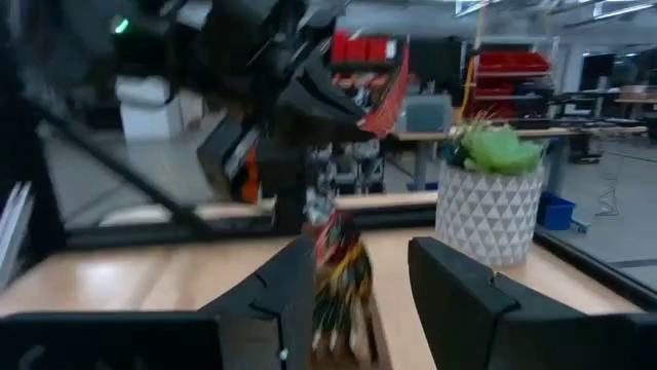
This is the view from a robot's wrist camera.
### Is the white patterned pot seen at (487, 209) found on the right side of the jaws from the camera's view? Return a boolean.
True

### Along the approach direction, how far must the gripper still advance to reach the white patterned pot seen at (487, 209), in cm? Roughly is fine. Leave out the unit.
28

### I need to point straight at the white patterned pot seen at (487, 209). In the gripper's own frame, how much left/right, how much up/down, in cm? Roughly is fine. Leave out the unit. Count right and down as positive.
[19, 11]

